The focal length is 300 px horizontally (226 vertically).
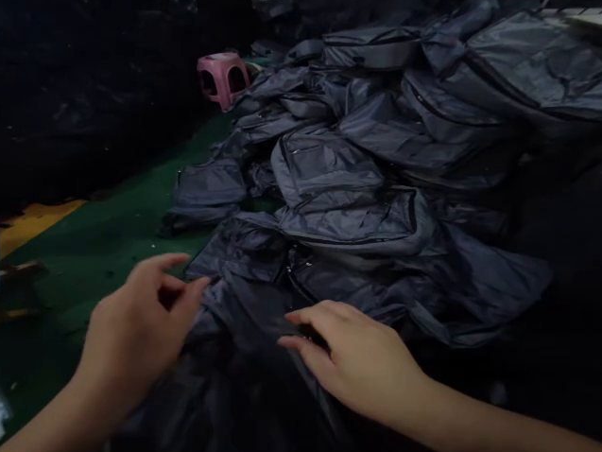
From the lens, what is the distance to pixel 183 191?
4.435 ft

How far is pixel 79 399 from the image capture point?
0.587 ft

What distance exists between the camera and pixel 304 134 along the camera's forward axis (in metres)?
1.20

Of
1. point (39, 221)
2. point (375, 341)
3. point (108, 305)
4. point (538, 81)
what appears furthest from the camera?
point (39, 221)

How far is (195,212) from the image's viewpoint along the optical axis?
1253 mm

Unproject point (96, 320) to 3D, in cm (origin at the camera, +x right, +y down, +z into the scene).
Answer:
(-14.7, 9.0, 20.5)

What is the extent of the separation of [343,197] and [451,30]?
0.69m

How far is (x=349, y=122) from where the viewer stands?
113.2 centimetres

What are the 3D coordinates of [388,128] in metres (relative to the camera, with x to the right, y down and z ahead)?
(0.310, -0.459, 1.079)

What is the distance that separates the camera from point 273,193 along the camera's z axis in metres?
1.36

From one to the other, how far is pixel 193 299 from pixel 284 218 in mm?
859

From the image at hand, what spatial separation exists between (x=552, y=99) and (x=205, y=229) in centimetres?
128.1

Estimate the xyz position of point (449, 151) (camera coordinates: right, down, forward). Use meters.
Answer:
(0.485, -0.327, 1.017)

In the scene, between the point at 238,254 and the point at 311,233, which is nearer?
the point at 311,233

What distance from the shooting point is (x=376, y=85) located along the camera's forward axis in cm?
112.0

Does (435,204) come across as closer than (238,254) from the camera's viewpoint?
Yes

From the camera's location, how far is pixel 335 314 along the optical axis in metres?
0.26

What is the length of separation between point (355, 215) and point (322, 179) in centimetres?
22.3

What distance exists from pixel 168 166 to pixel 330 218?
1201 millimetres

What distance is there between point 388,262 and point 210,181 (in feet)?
3.18

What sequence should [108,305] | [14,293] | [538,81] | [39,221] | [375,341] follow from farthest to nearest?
1. [39,221]
2. [14,293]
3. [538,81]
4. [375,341]
5. [108,305]

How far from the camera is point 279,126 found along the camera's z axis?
4.460ft

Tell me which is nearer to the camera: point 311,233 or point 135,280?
point 135,280
